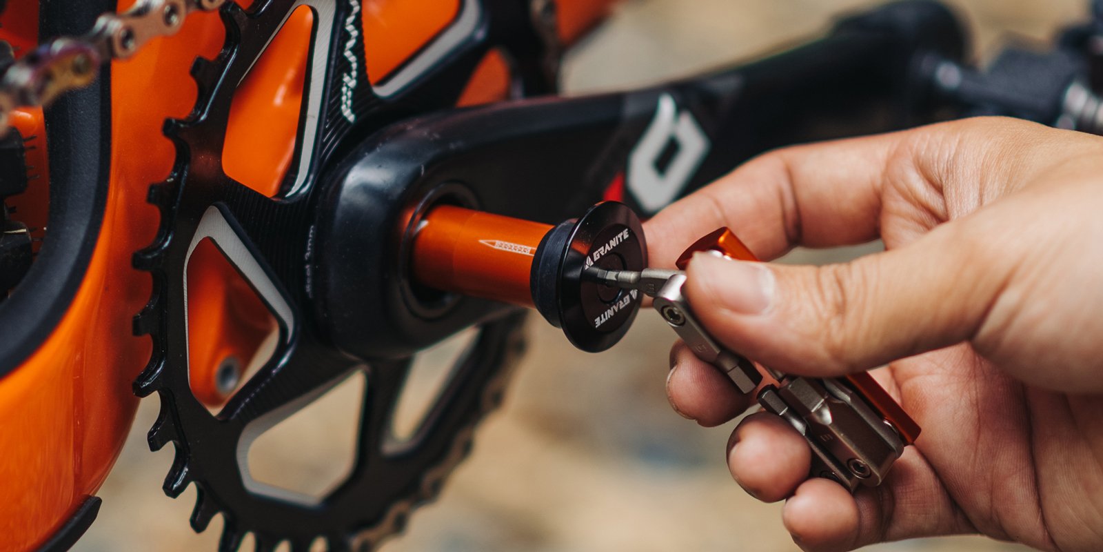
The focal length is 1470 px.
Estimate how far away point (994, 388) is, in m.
0.334
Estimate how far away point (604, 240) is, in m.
0.305
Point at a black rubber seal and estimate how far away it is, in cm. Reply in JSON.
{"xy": [549, 272], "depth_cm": 30.0}
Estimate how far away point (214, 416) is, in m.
0.318
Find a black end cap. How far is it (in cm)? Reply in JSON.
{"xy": [579, 294], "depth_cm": 30.2}
